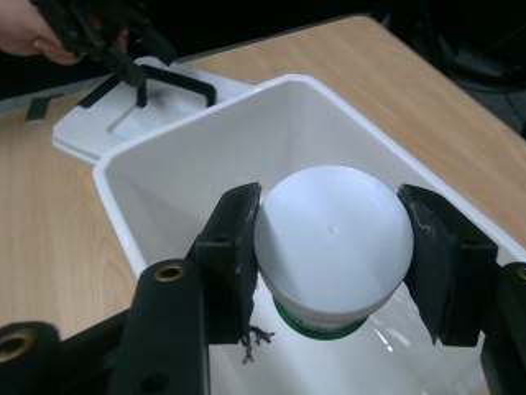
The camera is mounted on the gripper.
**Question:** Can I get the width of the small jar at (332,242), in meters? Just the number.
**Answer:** 0.040

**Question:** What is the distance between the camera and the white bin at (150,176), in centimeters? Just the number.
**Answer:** 27.1

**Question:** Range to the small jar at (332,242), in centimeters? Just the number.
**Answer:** 8.8

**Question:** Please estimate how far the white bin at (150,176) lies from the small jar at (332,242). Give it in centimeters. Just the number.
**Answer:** 22.0

